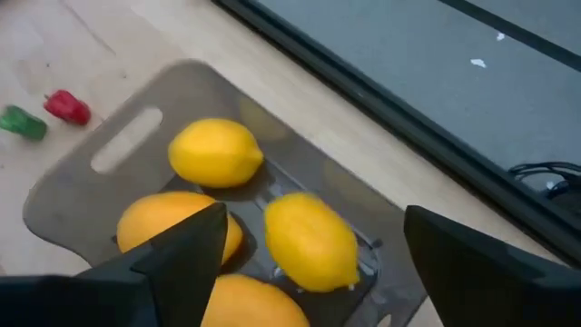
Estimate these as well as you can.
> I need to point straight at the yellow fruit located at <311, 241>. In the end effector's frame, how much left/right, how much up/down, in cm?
0.1 cm right, 4.5 cm down.
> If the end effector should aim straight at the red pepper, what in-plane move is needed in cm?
22.0 cm left, 1.4 cm up.
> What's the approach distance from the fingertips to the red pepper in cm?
~17.3 cm.
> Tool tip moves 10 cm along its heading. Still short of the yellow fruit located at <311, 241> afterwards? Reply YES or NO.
NO.
